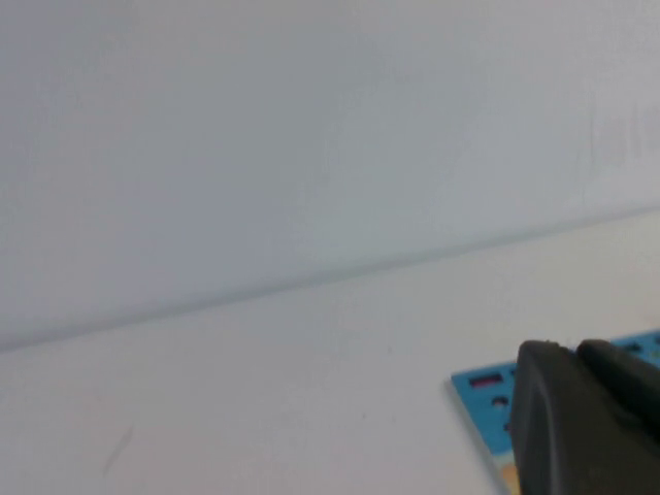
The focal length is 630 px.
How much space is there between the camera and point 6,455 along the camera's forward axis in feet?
1.705

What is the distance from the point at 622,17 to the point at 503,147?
167 millimetres

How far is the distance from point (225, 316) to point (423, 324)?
23.9cm

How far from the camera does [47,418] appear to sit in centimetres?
56.6

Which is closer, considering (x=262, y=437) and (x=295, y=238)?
(x=262, y=437)

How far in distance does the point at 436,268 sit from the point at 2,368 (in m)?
0.489

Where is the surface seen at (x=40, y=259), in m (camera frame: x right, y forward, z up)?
(-0.286, 0.621, -0.006)

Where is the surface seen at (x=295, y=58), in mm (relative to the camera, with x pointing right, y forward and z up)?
(-34, 583, 181)

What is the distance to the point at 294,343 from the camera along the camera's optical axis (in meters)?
0.603

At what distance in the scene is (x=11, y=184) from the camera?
0.585 metres

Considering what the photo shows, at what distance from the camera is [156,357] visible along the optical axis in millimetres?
640

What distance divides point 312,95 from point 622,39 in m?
0.320

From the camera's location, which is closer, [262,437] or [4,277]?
[262,437]

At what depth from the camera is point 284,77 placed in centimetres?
58.8

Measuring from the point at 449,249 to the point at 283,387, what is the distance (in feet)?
0.901

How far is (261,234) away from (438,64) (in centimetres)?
24.5

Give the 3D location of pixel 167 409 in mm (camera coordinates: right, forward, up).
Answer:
(-139, 534, -132)

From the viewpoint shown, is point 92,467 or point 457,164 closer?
point 92,467

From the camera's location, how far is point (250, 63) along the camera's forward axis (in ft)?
1.893

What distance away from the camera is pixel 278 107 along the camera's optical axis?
0.599 meters

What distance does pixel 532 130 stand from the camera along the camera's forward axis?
0.663m
